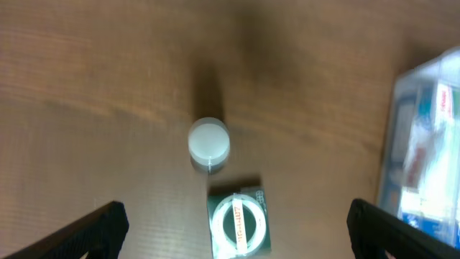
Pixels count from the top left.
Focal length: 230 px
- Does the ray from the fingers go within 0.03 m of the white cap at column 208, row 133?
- Yes
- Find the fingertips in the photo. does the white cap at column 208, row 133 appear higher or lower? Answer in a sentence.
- The white cap at column 208, row 133 is higher in the photo.
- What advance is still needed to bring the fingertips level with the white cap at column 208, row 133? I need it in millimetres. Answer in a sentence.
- The along-axis distance from the fingertips to the white cap at column 208, row 133 works out to 76 mm.
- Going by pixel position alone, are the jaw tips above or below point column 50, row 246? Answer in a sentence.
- In the camera image, the jaw tips are above point column 50, row 246.
